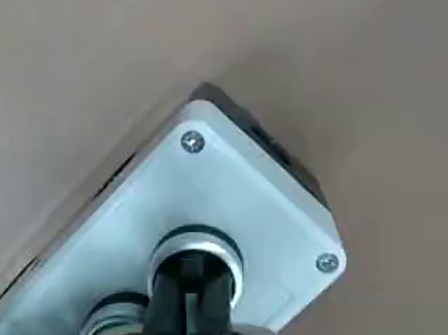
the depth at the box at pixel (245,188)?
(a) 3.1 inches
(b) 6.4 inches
b

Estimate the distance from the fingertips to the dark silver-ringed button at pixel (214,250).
0.5 inches

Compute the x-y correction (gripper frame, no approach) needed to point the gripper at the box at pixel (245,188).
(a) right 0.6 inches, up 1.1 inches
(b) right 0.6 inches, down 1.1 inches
a

